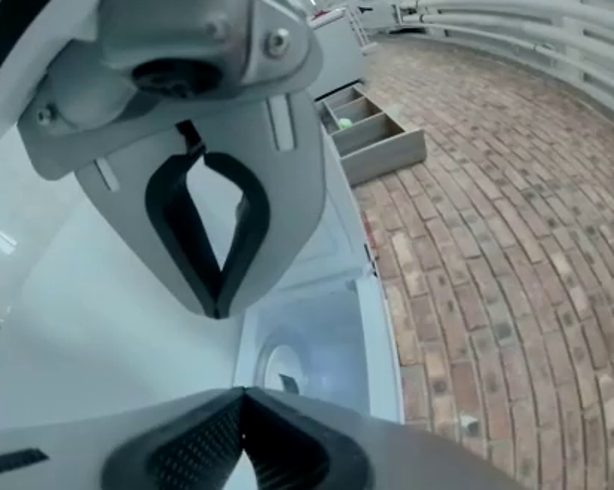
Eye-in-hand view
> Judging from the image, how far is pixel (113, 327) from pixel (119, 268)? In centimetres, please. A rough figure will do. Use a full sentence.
Measured point to point, pixel (113, 327) and pixel (119, 268) are 7 centimetres apart.
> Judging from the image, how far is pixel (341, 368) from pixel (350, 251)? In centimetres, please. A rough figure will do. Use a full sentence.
Measured point to point, pixel (341, 368) and pixel (350, 251) are 32 centimetres apart.
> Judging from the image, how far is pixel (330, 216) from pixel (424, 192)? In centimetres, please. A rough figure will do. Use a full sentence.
Measured point to point, pixel (330, 216) and pixel (424, 192) are 61 centimetres apart.
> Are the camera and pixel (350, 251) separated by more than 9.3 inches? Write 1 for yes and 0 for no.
1
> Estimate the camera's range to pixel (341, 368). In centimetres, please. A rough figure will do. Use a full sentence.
Measured from the camera, pixel (341, 368) is 48 centimetres away.
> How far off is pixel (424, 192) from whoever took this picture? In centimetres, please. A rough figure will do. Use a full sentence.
Relative to the camera, pixel (424, 192) sits at a depth of 76 centimetres.
